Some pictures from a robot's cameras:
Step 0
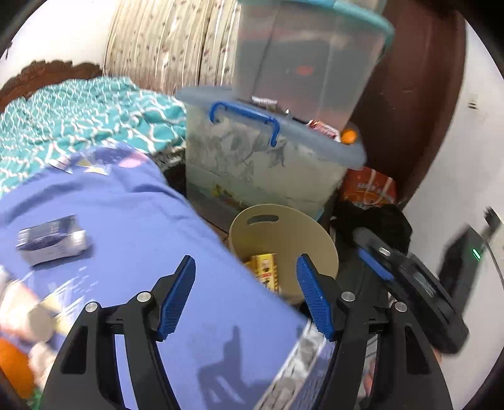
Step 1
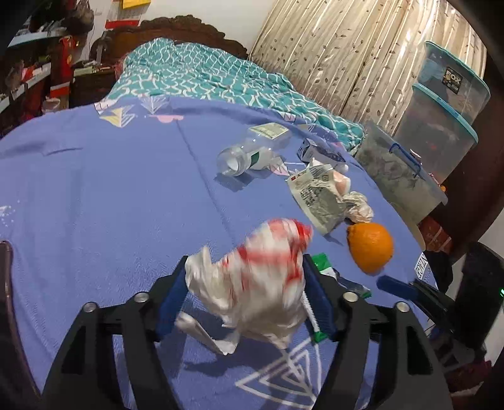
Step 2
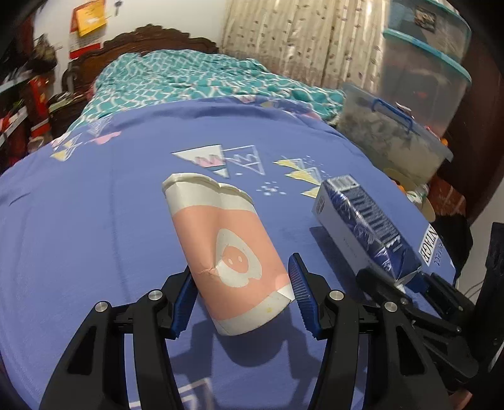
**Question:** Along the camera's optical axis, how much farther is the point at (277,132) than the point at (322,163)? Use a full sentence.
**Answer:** The difference in camera distance, the point at (277,132) minus the point at (322,163), is 7 cm.

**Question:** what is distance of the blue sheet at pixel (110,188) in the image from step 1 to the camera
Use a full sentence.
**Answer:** The camera is separated from the blue sheet at pixel (110,188) in the image from step 1 by 18 cm.

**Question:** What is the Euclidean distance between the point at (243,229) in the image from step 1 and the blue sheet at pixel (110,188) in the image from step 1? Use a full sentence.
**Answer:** Taking depth into account, the point at (243,229) in the image from step 1 and the blue sheet at pixel (110,188) in the image from step 1 are 17 cm apart.

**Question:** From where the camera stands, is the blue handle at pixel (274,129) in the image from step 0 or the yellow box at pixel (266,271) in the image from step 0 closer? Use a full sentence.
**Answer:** Out of the blue handle at pixel (274,129) in the image from step 0 and the yellow box at pixel (266,271) in the image from step 0, closest to the camera is the blue handle.

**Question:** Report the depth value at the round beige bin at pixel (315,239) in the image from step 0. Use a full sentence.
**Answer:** The round beige bin at pixel (315,239) in the image from step 0 sits 40 cm from the camera.

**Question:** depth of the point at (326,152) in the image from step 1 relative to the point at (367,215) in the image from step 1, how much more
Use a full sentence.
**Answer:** With the point at (367,215) in the image from step 1 set to zero depth, the point at (326,152) in the image from step 1 sits at 12 cm.

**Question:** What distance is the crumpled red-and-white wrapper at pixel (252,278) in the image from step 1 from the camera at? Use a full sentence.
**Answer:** The range from the camera to the crumpled red-and-white wrapper at pixel (252,278) in the image from step 1 is 9 cm.

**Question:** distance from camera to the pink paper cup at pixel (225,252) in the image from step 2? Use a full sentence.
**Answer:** The z-distance from the camera to the pink paper cup at pixel (225,252) in the image from step 2 is 9 cm.

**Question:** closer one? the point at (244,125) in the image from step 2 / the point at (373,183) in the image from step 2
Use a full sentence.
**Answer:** In the depth comparison of the point at (244,125) in the image from step 2 and the point at (373,183) in the image from step 2, the closer one is the point at (373,183) in the image from step 2.

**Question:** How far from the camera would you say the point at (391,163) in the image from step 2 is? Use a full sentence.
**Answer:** The image puts the point at (391,163) in the image from step 2 at a depth of 50 cm.

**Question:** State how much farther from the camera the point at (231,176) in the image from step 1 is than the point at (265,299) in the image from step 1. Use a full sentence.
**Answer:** The offset in depth of the point at (231,176) in the image from step 1 relative to the point at (265,299) in the image from step 1 is 19 cm.

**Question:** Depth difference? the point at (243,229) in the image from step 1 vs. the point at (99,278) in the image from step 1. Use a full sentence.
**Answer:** Measured from the camera, the point at (243,229) in the image from step 1 sits behind the point at (99,278) in the image from step 1 by 10 cm.

